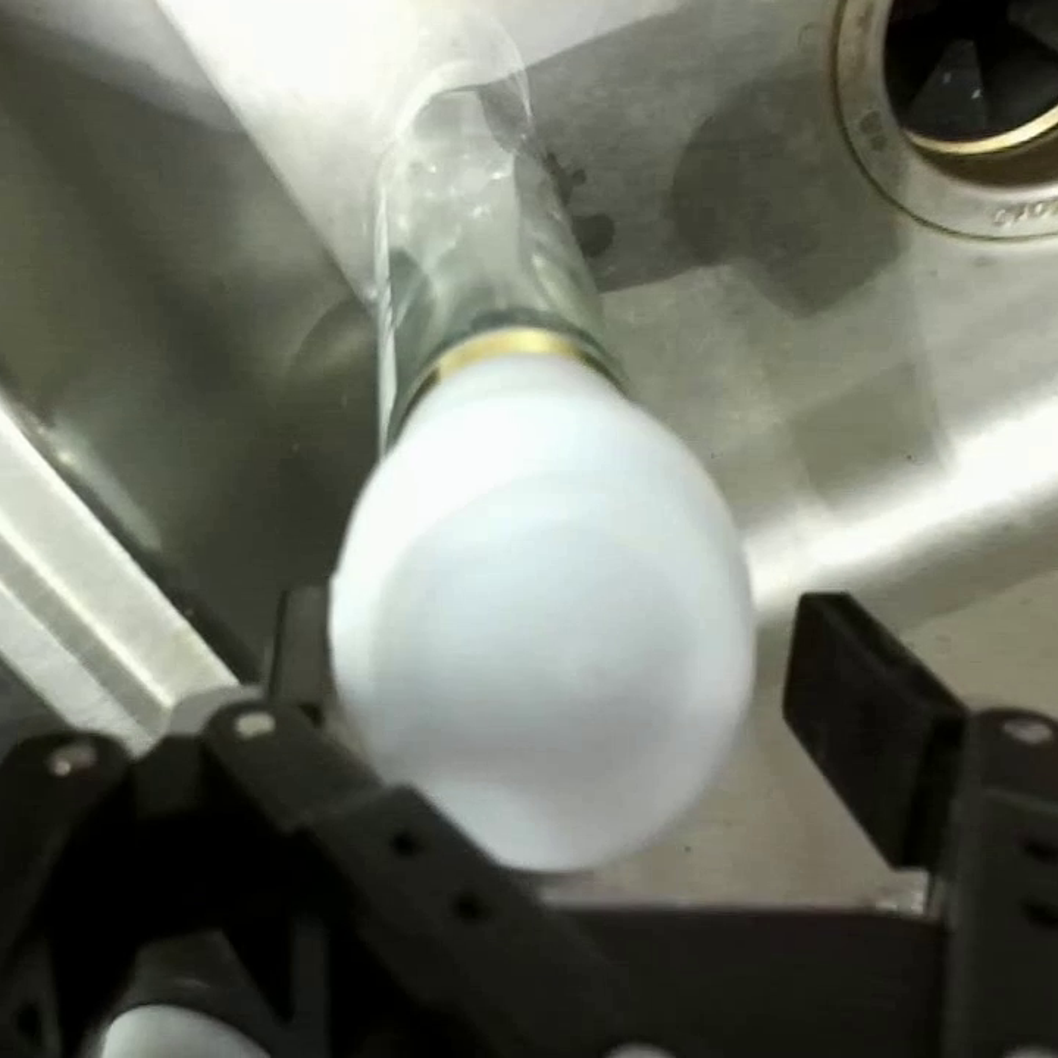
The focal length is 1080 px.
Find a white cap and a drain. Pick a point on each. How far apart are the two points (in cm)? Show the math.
White cap: at (542, 612), depth: about 12.0 cm
Drain: at (1033, 108), depth: about 31.3 cm
Offset in the image plane: about 21.8 cm
Depth offset = 31.3 - 12.0 = 19.3 cm
Straight-line distance = sqrt(offset in the image plane^2 + depth offset^2) = sqrt(21.8^2 + 19.3^2) = 29.1 cm
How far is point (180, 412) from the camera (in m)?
0.27
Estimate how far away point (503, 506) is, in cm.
11.8
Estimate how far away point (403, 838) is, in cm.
9.3
